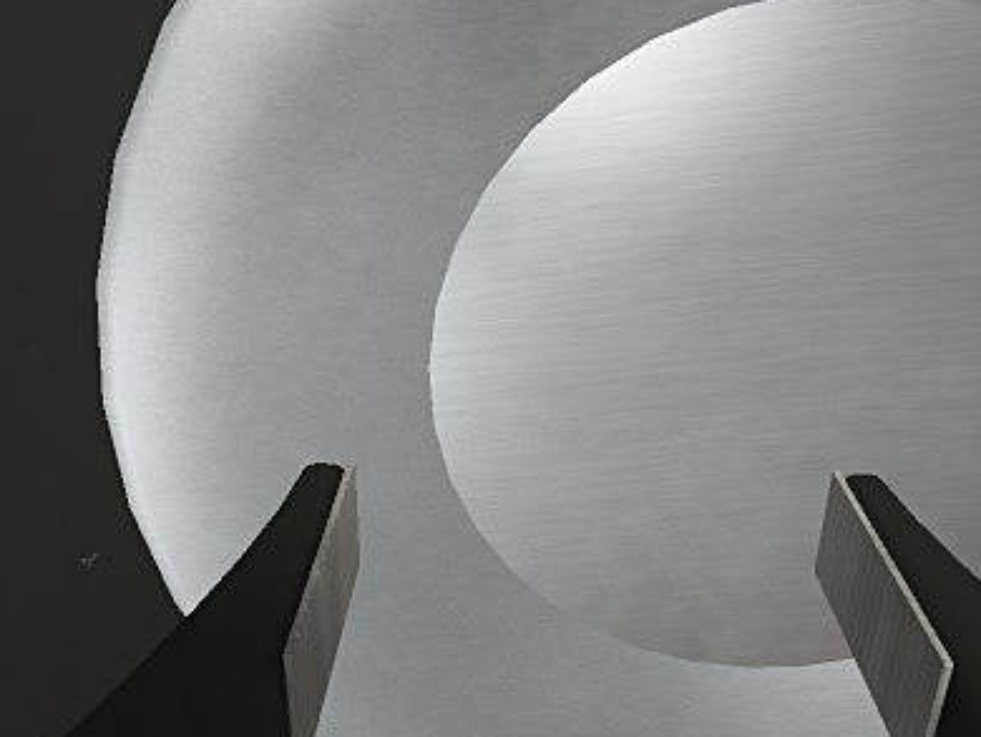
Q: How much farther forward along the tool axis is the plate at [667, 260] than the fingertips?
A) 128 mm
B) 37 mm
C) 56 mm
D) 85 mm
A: C
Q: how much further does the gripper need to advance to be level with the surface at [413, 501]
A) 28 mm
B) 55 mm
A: B
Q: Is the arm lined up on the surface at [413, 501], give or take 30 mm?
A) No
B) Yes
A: A
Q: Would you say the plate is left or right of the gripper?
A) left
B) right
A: B
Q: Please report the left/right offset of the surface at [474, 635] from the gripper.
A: left: 19 mm
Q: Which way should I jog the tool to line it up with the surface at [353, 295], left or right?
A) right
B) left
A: B
